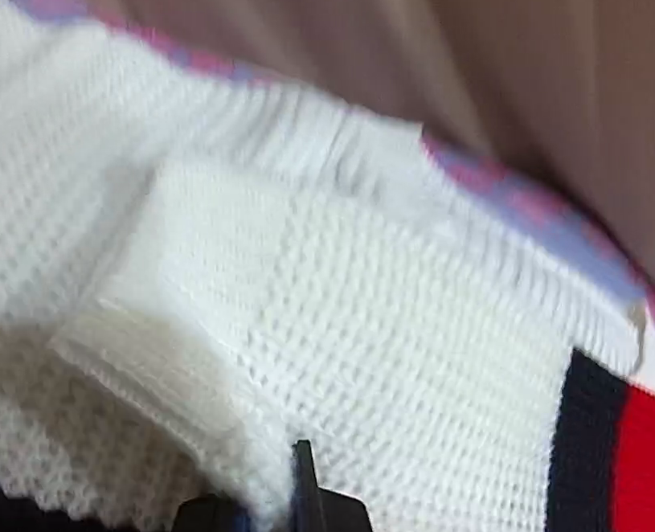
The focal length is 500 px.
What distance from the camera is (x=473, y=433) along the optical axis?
144 mm

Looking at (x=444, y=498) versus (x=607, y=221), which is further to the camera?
(x=607, y=221)

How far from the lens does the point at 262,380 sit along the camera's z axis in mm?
118

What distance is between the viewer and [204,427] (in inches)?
4.07

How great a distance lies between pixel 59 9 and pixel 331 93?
164 millimetres

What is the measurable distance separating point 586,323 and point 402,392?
0.376ft

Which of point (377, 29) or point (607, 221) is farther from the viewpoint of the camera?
point (607, 221)

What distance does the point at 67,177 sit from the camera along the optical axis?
13.5 centimetres

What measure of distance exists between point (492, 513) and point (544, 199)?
0.230 m

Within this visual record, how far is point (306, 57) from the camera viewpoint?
10.85 inches

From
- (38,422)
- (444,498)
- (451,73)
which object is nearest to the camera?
(38,422)

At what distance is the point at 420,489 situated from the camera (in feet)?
0.414

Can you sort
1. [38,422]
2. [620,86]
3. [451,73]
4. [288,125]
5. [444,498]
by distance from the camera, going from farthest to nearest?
[451,73] > [620,86] > [288,125] > [444,498] > [38,422]

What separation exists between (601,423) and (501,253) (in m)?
0.085

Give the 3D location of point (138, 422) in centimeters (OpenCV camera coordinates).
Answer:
(-4.5, 3.7, 10.8)

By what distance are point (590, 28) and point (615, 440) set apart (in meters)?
0.196

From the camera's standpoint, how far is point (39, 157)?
0.132 meters

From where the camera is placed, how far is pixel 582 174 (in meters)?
0.296

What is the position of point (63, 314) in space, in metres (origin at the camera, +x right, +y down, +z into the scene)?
(-0.068, 0.011, 0.115)

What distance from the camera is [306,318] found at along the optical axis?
13.2 centimetres

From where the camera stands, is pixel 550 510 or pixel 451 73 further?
pixel 451 73

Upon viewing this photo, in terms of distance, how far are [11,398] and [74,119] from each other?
9.3 cm

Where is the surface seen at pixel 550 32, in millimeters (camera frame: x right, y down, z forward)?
(120, -126, 224)
